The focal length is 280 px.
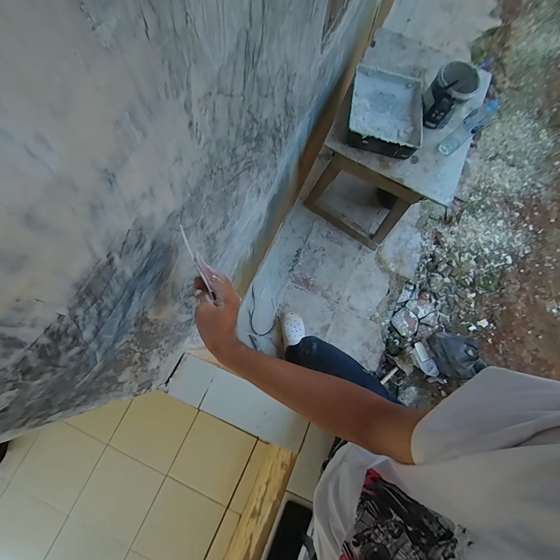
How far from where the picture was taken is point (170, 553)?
3.949 feet

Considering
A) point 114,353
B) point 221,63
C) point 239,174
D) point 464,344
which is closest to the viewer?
point 221,63

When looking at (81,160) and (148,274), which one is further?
(148,274)

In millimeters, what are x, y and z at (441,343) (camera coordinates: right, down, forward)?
(837, 326, 1452)

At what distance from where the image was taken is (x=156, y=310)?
0.545 metres

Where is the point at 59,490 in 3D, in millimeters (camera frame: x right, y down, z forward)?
(-978, 933, 1247)

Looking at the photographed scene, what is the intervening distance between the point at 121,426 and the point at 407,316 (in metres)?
1.563

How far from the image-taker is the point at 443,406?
306mm

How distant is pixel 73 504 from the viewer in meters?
1.226

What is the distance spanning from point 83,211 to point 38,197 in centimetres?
4.9

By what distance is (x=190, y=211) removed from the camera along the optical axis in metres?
0.503

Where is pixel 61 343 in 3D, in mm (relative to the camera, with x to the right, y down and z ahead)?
(-264, 77, 339)

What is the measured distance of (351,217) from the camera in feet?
5.223

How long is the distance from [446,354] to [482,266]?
2.250 ft

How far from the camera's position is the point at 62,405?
399 mm

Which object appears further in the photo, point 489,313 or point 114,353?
point 489,313

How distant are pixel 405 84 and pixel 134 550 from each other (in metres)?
2.281

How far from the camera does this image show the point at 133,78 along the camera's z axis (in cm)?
27.6

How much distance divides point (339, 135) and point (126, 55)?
97.6 cm

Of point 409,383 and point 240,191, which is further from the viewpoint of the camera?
point 409,383

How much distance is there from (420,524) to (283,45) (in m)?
0.813

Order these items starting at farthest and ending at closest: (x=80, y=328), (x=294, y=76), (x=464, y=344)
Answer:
(x=464, y=344)
(x=294, y=76)
(x=80, y=328)

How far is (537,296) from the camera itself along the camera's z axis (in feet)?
5.658
